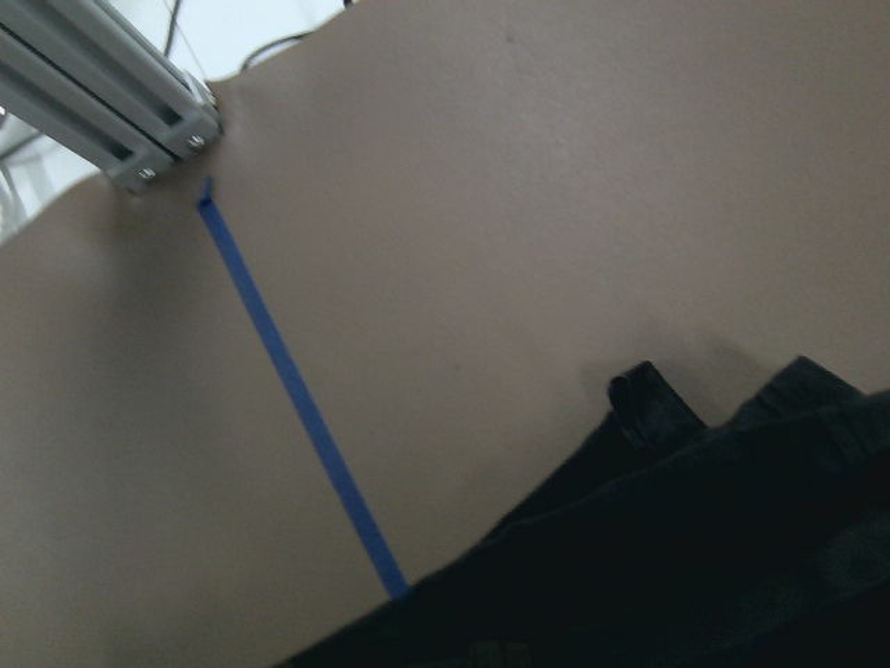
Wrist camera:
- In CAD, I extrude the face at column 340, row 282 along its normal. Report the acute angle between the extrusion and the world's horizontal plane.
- 90°
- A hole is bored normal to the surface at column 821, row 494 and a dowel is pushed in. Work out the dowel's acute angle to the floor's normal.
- 9°
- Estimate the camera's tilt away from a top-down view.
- 17°
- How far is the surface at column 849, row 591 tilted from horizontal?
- 15°
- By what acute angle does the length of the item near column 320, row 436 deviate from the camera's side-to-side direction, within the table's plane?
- 61°
